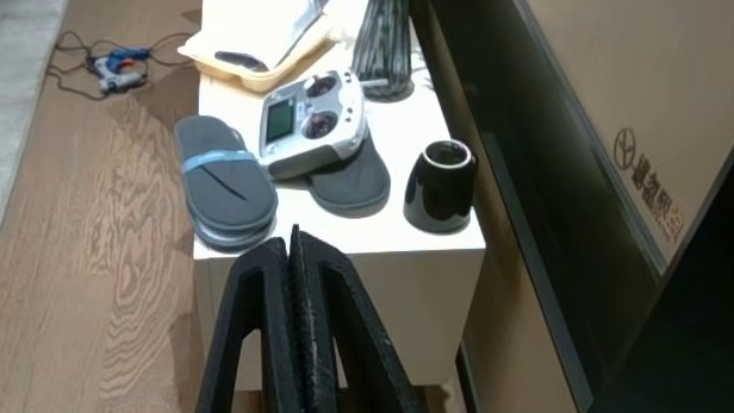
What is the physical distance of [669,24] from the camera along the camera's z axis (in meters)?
0.806

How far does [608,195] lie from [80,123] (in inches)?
52.71

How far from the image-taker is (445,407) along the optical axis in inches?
51.93

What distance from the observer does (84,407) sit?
1.226m

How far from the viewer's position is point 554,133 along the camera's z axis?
1.041 m

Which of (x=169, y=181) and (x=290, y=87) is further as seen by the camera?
(x=169, y=181)

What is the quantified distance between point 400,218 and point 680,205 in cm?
37.0

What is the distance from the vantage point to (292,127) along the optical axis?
1.103 metres

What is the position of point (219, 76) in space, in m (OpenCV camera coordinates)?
(-0.247, -0.214, 1.262)

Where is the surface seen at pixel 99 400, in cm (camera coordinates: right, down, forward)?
(-46.1, 33.0, 124.1)

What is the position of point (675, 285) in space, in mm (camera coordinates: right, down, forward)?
(291, 78, 800)

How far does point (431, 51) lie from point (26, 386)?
0.956m

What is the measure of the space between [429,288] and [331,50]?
0.499 m

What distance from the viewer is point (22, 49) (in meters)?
2.052

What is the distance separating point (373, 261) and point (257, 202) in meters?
0.171

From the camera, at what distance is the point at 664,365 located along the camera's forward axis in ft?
2.839

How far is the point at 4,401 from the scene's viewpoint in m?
1.214

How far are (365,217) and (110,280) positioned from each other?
0.653 m

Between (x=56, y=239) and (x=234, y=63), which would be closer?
(x=234, y=63)

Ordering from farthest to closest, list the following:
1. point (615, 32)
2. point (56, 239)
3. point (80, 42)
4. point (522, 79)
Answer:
point (80, 42) > point (56, 239) > point (522, 79) > point (615, 32)

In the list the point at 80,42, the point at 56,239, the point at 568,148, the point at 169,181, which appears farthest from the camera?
the point at 80,42

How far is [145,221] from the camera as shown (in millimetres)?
1587

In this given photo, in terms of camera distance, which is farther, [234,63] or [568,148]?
[234,63]
